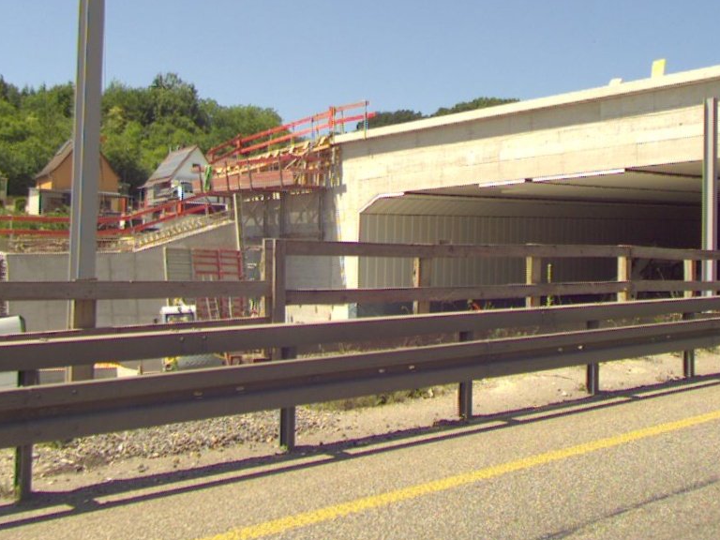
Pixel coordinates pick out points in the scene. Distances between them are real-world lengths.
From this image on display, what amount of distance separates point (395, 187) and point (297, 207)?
224 inches

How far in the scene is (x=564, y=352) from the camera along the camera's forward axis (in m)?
8.59

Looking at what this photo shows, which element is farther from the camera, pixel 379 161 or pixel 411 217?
pixel 411 217

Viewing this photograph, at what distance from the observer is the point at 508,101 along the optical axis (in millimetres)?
30660

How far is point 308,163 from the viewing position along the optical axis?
3796 cm

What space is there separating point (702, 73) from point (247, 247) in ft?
61.3

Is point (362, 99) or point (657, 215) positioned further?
point (657, 215)

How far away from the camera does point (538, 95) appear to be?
29987mm

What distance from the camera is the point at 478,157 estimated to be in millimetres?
31922

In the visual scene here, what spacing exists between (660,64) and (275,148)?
15.9 meters

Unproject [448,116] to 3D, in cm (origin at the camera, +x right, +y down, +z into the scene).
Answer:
(305, -514, 3250)

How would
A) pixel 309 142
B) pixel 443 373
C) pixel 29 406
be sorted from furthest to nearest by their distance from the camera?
pixel 309 142
pixel 29 406
pixel 443 373

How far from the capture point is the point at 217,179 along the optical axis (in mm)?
39402

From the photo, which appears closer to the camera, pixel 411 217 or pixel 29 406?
pixel 29 406

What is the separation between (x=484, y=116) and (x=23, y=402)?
19761 mm

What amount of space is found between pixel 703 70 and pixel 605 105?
3.20 m

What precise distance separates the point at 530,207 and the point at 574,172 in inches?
533

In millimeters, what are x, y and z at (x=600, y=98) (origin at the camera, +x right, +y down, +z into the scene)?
(7243, -5003, 28643)

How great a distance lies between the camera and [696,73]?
26.2 m

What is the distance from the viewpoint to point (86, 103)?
1035 cm

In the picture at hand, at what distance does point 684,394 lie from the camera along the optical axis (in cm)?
942

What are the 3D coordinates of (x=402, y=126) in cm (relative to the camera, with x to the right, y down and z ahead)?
(153, -508, 3414)

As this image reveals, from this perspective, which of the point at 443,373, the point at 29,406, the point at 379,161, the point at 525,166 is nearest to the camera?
the point at 443,373
